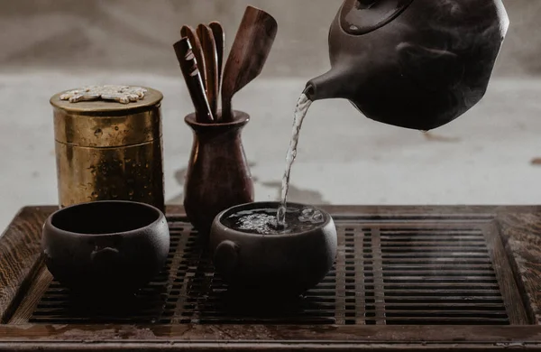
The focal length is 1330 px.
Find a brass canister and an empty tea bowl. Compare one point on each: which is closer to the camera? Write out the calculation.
Brass canister: pixel (109, 144), depth ≈ 106.4 cm
Empty tea bowl: pixel (105, 245), depth ≈ 92.2 cm
Depths: 92.2 < 106.4
Closer: empty tea bowl
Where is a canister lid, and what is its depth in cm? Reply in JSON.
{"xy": [106, 98], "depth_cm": 108.0}
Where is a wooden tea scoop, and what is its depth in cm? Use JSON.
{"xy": [247, 54], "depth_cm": 105.0}
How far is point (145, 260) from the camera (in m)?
0.937
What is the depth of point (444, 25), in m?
0.889
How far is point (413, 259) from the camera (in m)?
1.034
